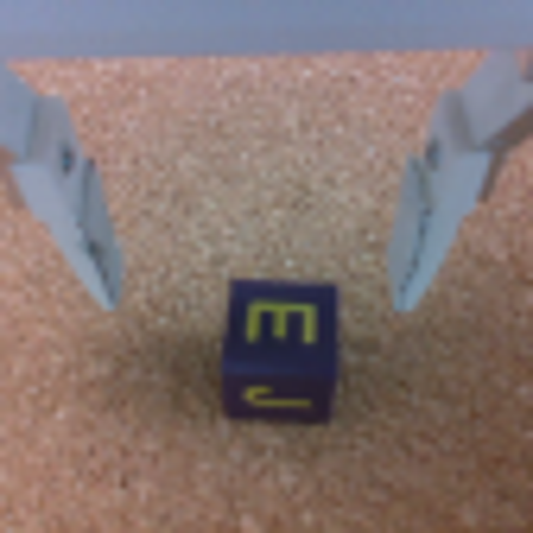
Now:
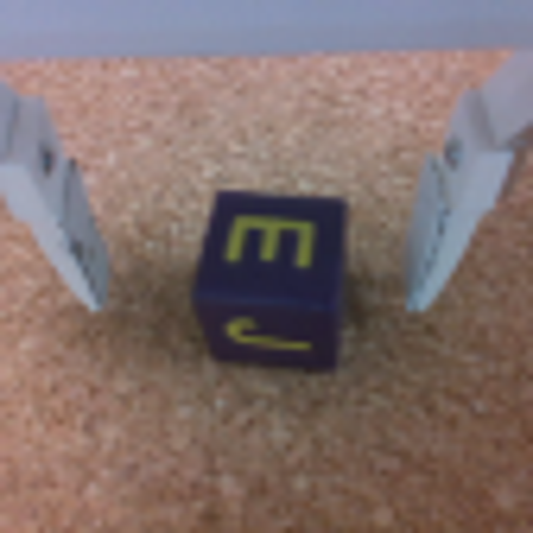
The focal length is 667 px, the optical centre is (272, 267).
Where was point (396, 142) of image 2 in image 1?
[360, 222]
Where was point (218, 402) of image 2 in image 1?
[234, 455]
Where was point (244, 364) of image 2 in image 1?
[252, 420]
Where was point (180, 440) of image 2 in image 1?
[205, 490]
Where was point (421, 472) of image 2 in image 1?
[404, 502]
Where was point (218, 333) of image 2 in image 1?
[237, 398]
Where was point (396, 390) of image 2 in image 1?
[378, 434]
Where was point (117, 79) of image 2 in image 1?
[113, 168]
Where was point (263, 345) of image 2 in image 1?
[271, 405]
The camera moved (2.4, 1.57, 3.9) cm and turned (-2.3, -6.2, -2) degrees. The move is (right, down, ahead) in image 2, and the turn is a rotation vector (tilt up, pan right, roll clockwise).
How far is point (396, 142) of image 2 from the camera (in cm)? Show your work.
Match in image 1: (360, 222)
Lens distortion: small
Without the rotation = (360, 222) rotated by (2.3, 6.2, 2) degrees = (437, 198)
Disparity in y = 198 − 142 = 56 px
Pixels from centre = 198 − 267 = -69 px
Depth = (focal length × move down − pixels from centre × move ahead) ÷ disparity = (667 × 1.57 − (-69) × 3.9) ÷ 56 = (1047.19 − (-269.1)) ÷ 56 = 1316.29 ÷ 56 = 23.5 cm
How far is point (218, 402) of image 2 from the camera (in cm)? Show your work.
Match in image 1: (234, 455)
Lens distortion: small
Without the rotation = (234, 455) rotated by (2.3, 6.2, 2) degrees = (300, 426)
Disparity in x = 300 − 218 = 82 px
Pixels from centre = 300 − 272 = 28 px
Depth = (focal length × move right − pixels from centre × move ahead) ÷ disparity = (667 × 2.4 − 28 × 3.9) ÷ 82 = (1600.8 − 109.2) ÷ 82 = 1491.6 ÷ 82 = 18.2 cm
